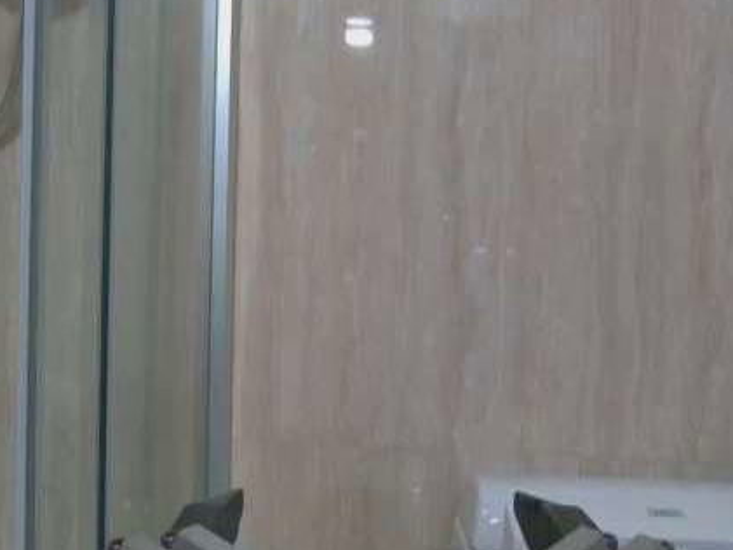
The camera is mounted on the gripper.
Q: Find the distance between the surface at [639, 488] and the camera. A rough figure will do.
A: 29 inches
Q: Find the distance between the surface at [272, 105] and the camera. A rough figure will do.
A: 37 inches
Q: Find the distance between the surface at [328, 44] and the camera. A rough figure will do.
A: 37 inches
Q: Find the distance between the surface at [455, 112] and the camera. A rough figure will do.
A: 36 inches
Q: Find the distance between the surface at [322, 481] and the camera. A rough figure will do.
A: 35 inches
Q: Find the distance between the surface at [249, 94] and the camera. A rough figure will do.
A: 37 inches
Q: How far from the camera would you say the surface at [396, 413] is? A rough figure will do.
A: 36 inches
